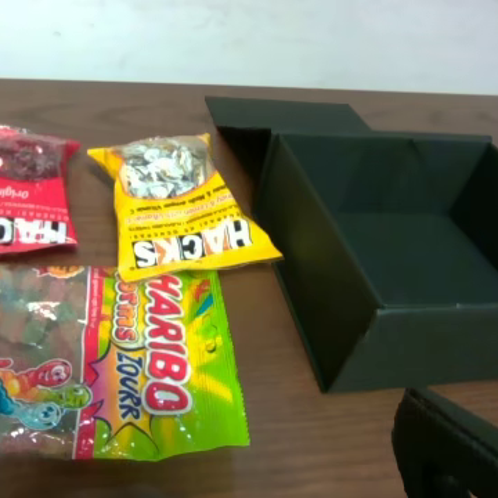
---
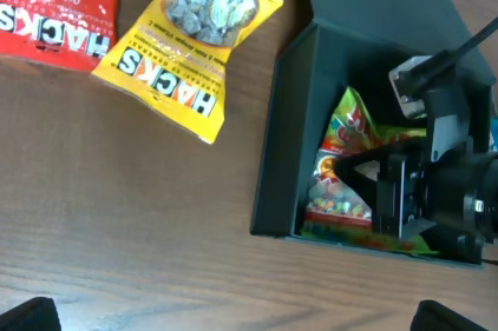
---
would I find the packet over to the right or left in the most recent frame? left
